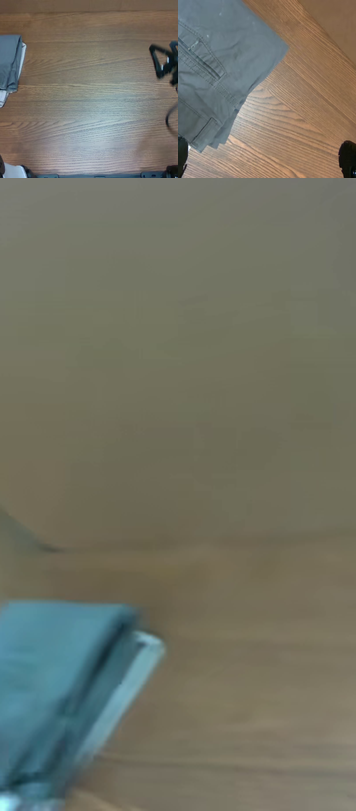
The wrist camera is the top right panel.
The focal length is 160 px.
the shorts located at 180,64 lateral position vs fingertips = Left by 123mm
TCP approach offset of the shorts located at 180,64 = 155mm
